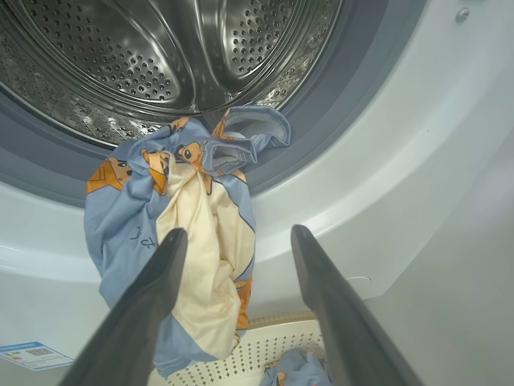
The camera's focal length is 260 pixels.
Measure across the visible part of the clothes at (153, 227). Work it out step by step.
True span ≈ 13.7 cm
Endpoints: (84, 212), (254, 250)
Span in the image = √((254 − 84)² + (250 − 212)²) = 174 px
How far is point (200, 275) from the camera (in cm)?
18.9
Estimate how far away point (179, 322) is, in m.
0.202
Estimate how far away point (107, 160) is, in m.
0.205
